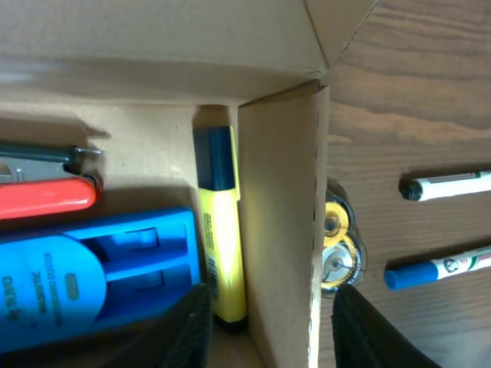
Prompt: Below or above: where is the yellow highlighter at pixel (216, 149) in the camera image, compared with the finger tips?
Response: Above

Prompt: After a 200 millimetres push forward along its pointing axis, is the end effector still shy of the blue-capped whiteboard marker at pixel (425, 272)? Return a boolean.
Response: False

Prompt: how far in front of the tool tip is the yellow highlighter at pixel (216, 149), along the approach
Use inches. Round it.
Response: About 4 inches

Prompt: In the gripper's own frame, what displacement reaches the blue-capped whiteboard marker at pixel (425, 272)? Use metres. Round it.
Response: Right by 0.12 metres, then down by 0.09 metres, then forward by 0.12 metres

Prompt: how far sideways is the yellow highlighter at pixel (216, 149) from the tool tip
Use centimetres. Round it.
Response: Left by 3 centimetres

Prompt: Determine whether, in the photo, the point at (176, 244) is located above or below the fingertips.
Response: Above

